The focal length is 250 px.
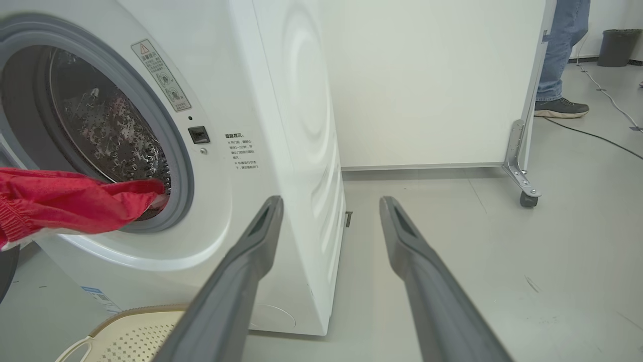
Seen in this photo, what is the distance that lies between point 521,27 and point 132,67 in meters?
0.907

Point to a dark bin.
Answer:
[618,46]

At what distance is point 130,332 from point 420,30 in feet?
3.412

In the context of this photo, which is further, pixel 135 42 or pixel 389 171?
pixel 389 171

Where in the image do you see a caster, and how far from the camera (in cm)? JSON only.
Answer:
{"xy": [524, 197], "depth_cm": 74.5}

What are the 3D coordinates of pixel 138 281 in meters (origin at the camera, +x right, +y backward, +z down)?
(-0.366, -0.495, 0.171)

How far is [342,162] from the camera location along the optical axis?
967 millimetres

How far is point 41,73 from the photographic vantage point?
36.4 centimetres

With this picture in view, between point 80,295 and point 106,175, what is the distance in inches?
20.96

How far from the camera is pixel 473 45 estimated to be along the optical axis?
0.684 meters

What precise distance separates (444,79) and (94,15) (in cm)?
81.9

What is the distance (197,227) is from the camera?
0.403 metres

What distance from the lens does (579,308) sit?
0.482 metres

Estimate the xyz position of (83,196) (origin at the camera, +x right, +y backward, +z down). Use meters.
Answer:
(-0.286, -0.294, -0.001)

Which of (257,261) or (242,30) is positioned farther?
(242,30)

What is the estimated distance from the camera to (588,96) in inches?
59.06

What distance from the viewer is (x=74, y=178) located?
0.953 feet

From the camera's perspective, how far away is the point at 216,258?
1.294 feet

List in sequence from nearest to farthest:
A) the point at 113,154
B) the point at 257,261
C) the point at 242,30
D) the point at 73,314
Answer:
the point at 257,261 < the point at 242,30 < the point at 113,154 < the point at 73,314
